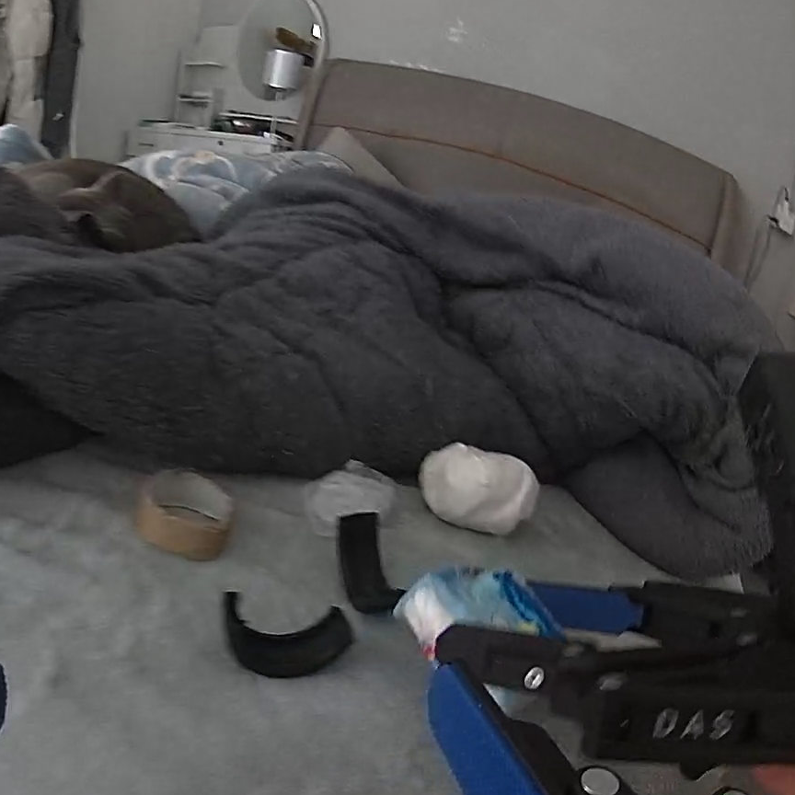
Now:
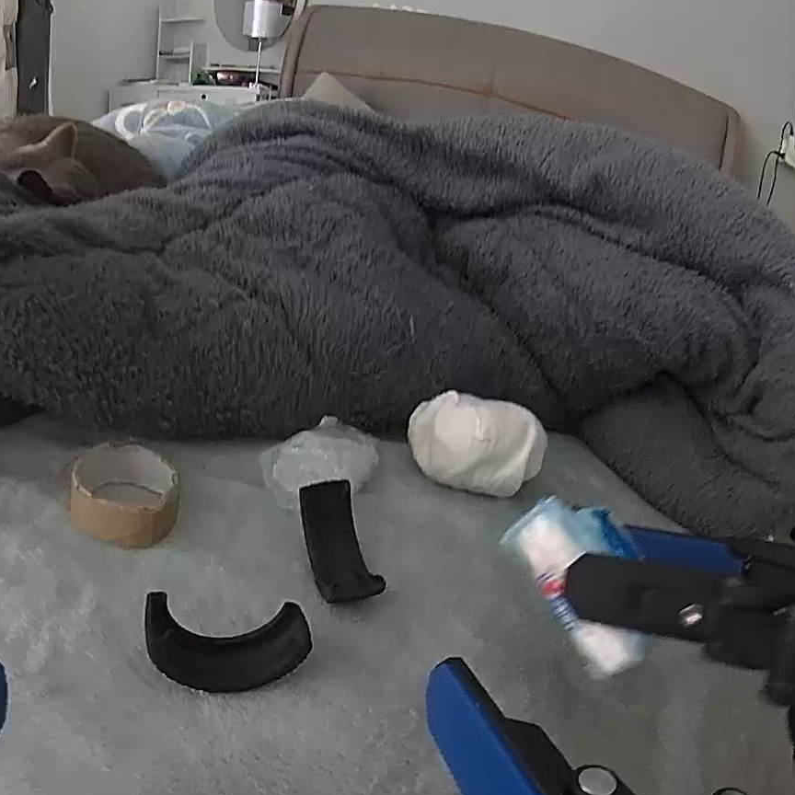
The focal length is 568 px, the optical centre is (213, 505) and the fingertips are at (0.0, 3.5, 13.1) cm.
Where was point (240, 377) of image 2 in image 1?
[283, 422]
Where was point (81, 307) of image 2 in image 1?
[158, 350]
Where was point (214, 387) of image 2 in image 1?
[261, 429]
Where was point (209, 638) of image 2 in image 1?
[265, 634]
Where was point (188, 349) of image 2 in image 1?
[241, 393]
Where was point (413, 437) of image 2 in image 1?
[424, 481]
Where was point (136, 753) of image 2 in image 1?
[211, 722]
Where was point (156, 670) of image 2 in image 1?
[227, 656]
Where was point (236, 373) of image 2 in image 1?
[280, 417]
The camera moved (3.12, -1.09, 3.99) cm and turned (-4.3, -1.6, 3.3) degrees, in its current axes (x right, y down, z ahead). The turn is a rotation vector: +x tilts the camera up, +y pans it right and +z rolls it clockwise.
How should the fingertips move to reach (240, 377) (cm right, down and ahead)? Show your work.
In image 1: (283, 422)
Lens distortion: small
Without the rotation = (283, 422) rotated by (4.3, 1.6, -3.3) degrees = (294, 373)
Disparity in x = 294 - 240 = 54 px
Pixels from centre = 294 - 213 = 81 px
Depth = (focal length · move right - pixels from centre · move ahead) / disparity = (568 · 3.12 - 81 · 3.99) / 54 = (1772.16 - 323.19) / 54 = 1448.97 / 54 = 26.8 cm
Right of the camera = (x - centre x) · depth / focal length = (240 - 213) · 26.8 / 568 = 1.3 cm
Down from the camera = (y - centre y) · depth / focal length = (377 - 505) · 26.8 / 568 = -6.0 cm
Offset = (right, down, depth) - fingertips = (1.3, -6.0, 26.8) - (0.0, 3.5, 13.1) = (1.3, -9.5, 13.7) cm
Between the fingers? no
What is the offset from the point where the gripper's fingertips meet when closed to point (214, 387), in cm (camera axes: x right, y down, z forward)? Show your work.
In image 1: (261, 429)
Lens distortion: small
Without the rotation = (261, 429) rotated by (4.3, 1.6, -3.3) degrees = (272, 382)
Disparity in x = 272 - 214 = 58 px
Pixels from centre = 272 - 213 = 59 px
Depth = (focal length · move right - pixels from centre · move ahead) / disparity = (568 · 3.12 - 59 · 3.99) / 58 = (1772.16 - 235.41) / 58 = 1536.75 / 58 = 26.5 cm
Right of the camera = (x - centre x) · depth / focal length = (214 - 213) · 26.5 / 568 = 0.0 cm
Down from the camera = (y - centre y) · depth / focal length = (387 - 505) · 26.5 / 568 = -5.5 cm
Offset = (right, down, depth) - fingertips = (0.0, -5.5, 26.5) - (0.0, 3.5, 13.1) = (0.0, -9.0, 13.4) cm
Between the fingers? no
